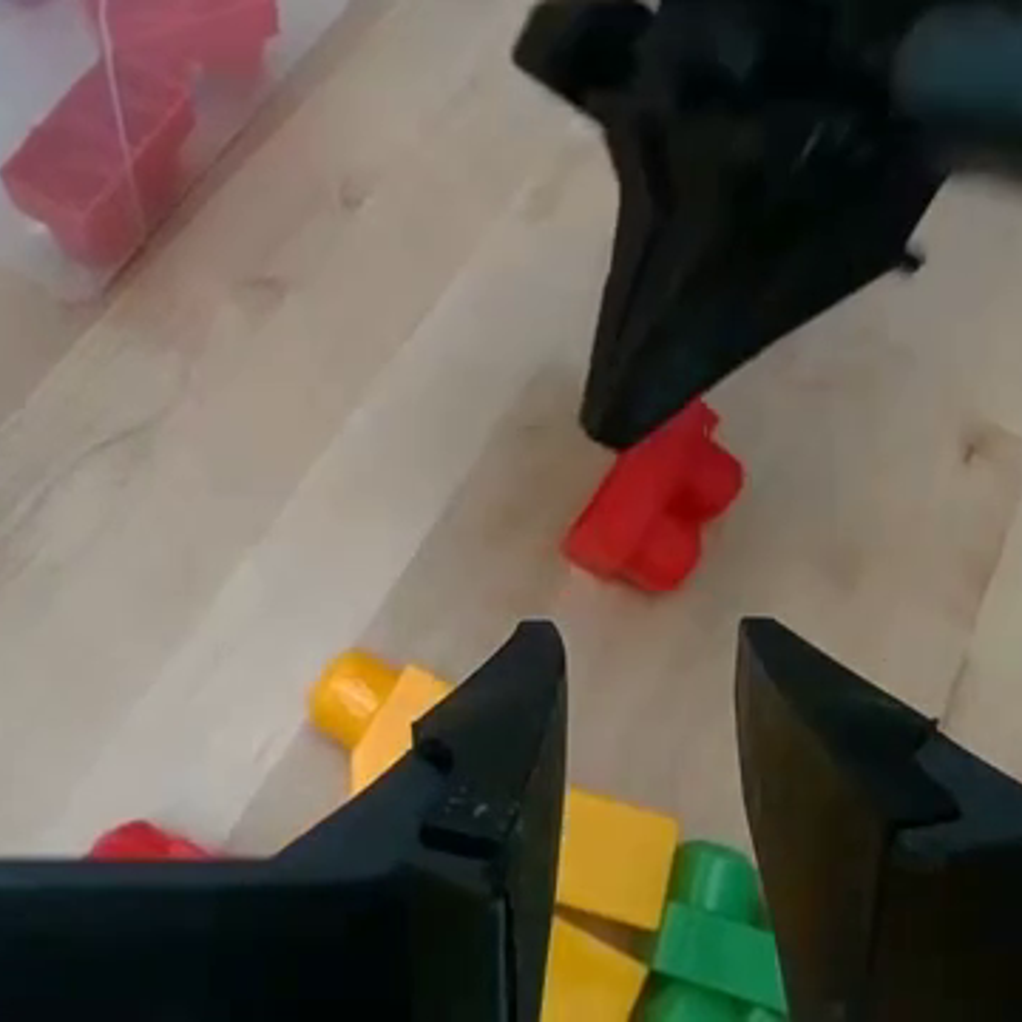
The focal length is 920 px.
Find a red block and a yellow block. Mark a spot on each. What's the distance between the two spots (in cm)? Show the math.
Red block: pixel (674, 481), depth ≈ 31.3 cm
Yellow block: pixel (617, 853), depth ≈ 26.2 cm
Difference in the image plane ≈ 11.1 cm
Depth difference = 31.3 - 26.2 = 5.1 cm
Total distance = √(difference in the image plane² + depth difference²) = √(11.1² + 5.1²) = 12.2 cm
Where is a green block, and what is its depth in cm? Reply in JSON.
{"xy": [711, 952], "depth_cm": 25.7}
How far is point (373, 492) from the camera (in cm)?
32.0
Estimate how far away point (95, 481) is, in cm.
30.5
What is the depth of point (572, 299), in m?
0.362
